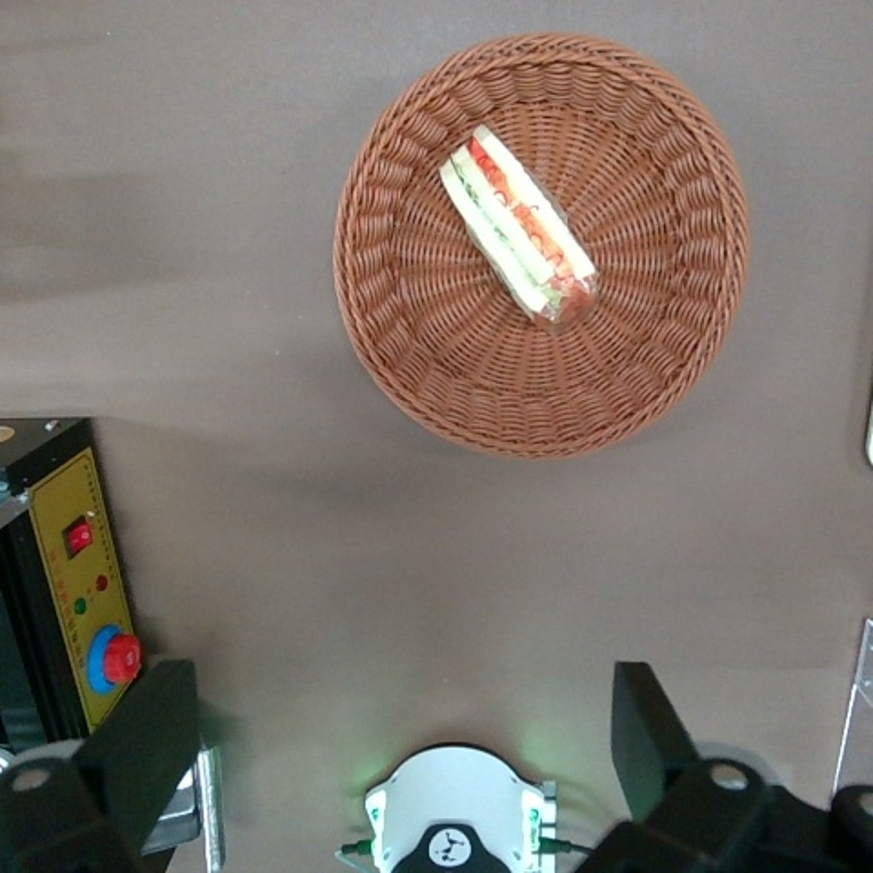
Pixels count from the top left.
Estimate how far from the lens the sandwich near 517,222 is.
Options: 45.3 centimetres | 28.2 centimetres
45.3 centimetres
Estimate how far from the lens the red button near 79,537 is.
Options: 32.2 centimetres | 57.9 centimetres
57.9 centimetres
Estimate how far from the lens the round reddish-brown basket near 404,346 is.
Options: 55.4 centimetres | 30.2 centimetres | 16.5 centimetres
55.4 centimetres
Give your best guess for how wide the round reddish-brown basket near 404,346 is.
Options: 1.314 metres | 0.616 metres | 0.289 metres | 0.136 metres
0.289 metres
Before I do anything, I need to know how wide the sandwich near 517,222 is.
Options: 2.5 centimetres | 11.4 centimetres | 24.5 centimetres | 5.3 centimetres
5.3 centimetres
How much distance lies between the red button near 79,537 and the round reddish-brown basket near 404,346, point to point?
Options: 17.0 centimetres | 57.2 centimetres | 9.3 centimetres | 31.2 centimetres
31.2 centimetres
